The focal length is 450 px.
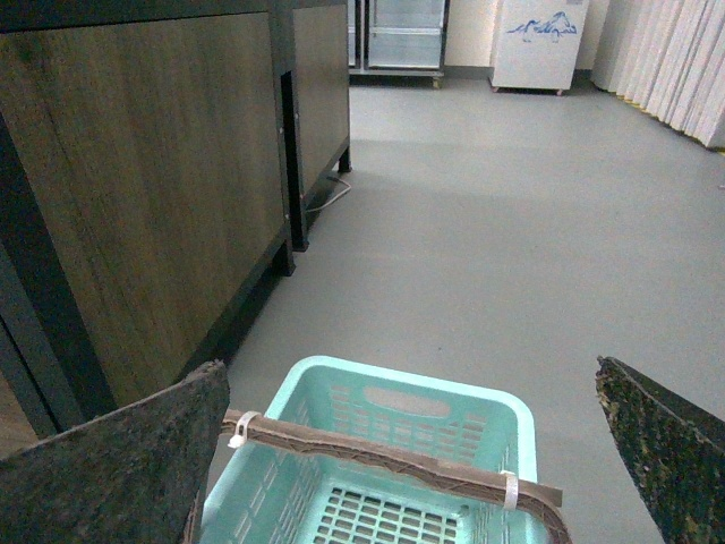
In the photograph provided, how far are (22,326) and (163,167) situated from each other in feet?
0.80

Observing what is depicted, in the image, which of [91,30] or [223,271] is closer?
[91,30]

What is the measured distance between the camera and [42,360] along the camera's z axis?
0.40 meters

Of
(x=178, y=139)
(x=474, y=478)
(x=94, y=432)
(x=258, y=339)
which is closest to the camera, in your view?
(x=94, y=432)

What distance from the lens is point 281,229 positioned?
3.254 ft

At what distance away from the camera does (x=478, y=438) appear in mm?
540

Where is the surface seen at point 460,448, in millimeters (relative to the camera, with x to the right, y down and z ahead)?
(122, 211, 557)

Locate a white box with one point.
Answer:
(532,39)

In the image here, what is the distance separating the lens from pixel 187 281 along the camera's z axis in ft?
2.03

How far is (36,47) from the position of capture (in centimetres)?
35.7

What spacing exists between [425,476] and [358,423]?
29.5 centimetres

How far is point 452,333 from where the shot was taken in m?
0.87

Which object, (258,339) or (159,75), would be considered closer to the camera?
(159,75)

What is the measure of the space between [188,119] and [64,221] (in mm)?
255

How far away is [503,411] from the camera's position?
1.642 ft

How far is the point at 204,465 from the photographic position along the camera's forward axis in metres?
0.09

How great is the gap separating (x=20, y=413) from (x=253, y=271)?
0.43 metres

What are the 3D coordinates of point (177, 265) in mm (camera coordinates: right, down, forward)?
(-241, -16, 590)
